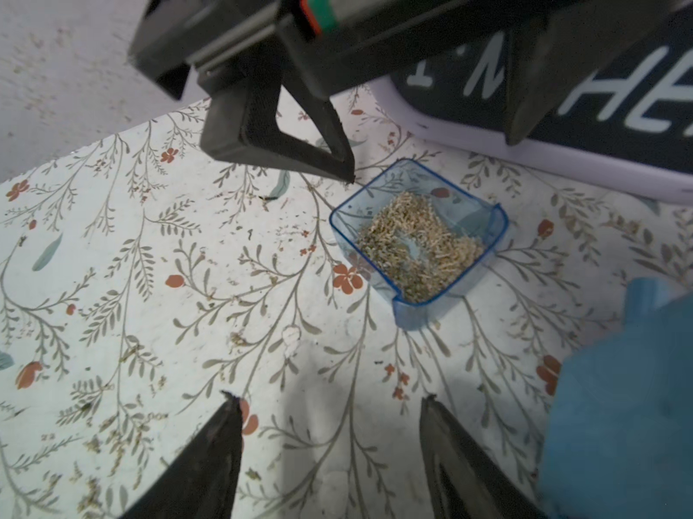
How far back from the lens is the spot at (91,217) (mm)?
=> ~183mm.
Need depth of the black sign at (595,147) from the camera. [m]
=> ~0.13m.
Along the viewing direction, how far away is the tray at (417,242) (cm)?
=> ~15cm.
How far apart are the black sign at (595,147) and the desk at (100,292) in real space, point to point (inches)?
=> ~10in.
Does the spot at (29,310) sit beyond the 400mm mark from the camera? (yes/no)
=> No.
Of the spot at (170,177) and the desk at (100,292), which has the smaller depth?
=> The desk at (100,292).
